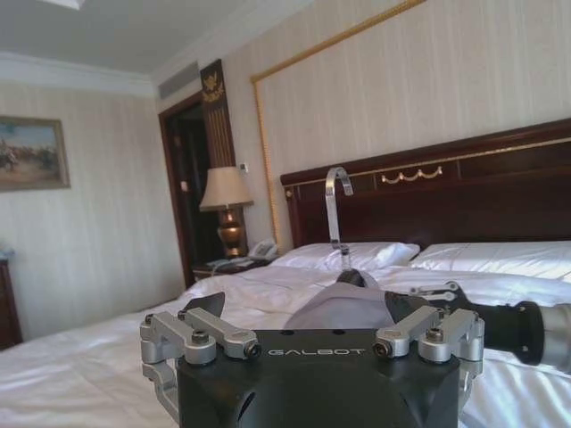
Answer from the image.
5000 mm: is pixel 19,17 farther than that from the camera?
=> No
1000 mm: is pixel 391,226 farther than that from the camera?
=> Yes
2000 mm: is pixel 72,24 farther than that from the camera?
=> Yes
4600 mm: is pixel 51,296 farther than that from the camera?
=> No
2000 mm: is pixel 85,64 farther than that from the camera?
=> Yes
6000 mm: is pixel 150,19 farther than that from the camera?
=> No
